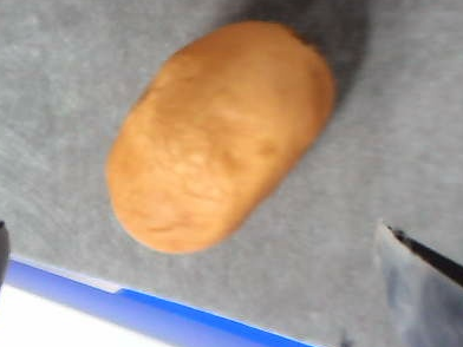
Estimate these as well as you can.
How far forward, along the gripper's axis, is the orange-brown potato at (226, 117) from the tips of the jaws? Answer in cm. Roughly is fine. approx. 4 centimeters
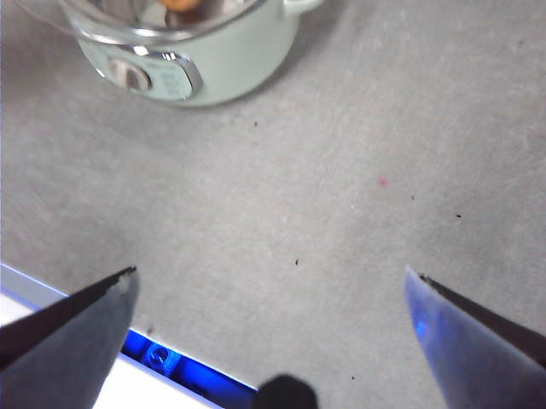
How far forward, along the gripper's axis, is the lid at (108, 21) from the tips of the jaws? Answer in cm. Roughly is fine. approx. 24 centimeters
